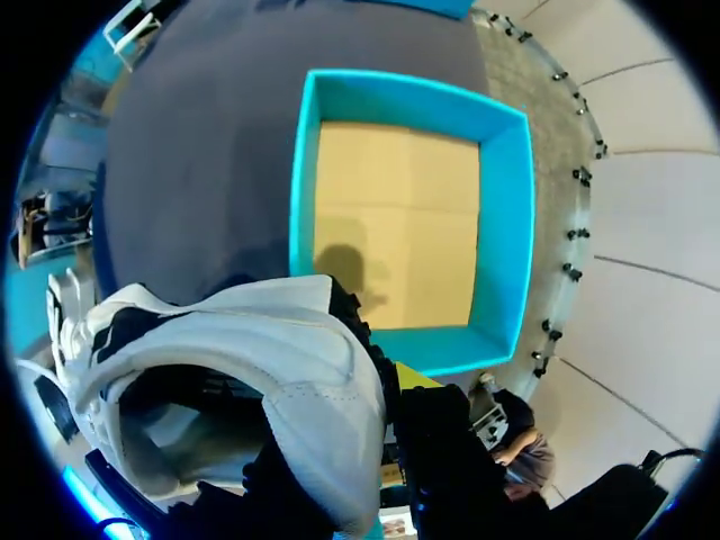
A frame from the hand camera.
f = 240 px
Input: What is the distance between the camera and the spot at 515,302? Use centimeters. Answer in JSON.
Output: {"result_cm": 30.1}
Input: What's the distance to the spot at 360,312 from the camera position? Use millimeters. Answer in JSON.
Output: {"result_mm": 394}
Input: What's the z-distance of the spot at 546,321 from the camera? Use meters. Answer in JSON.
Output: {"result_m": 1.463}
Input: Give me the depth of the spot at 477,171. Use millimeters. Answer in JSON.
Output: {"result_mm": 373}
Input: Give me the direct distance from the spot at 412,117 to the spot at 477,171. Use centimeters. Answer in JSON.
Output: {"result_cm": 15.6}
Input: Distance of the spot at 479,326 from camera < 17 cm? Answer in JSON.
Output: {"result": false}
